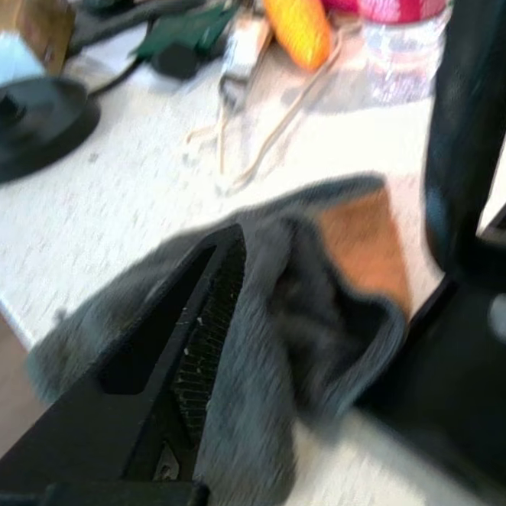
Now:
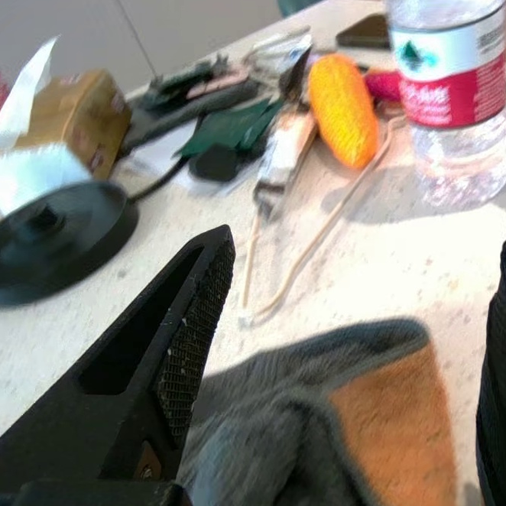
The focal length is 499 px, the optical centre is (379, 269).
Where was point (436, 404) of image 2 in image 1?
[391, 234]
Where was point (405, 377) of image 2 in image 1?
[367, 212]
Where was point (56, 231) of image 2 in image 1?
[17, 120]
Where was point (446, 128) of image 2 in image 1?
[395, 26]
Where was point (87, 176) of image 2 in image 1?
[40, 70]
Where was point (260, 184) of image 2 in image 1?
[225, 77]
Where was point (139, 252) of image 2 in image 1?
[107, 140]
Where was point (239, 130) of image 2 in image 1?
[196, 31]
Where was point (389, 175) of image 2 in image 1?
[341, 75]
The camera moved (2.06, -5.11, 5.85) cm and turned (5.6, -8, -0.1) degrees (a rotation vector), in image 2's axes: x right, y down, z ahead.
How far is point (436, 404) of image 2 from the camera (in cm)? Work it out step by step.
Match in image 1: (391, 234)
Lens distortion: small
Without the rotation = (391, 234) rotated by (-5.6, 8, 0.1) degrees = (461, 283)
Shift in y = 283 - 404 = -121 px
Pixels from centre = 283 - 269 = 14 px
Depth = (focal length * move down - pixels from centre * move ahead) / shift = (499 * (-5.11) - 14 * 5.85) / (-121) = (-2549.89 - 81.9) / (-121) = -2631.79 / (-121) = 21.8 cm
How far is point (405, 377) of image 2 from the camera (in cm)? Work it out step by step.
Match in image 1: (367, 212)
Lens distortion: small
Without the rotation = (367, 212) rotated by (-5.6, 8, 0.1) degrees = (437, 261)
Shift in y = 261 - 377 = -116 px
Pixels from centre = 261 - 269 = -8 px
Depth = (focal length * move down - pixels from centre * move ahead) / shift = (499 * (-5.11) - (-8) * 5.85) / (-116) = (-2549.89 - (-46.8)) / (-116) = -2503.09 / (-116) = 21.6 cm
